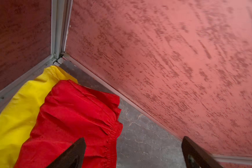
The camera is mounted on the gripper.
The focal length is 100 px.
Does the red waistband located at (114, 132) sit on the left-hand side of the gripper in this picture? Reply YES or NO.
YES.

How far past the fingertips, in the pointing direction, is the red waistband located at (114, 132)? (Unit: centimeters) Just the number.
18.1

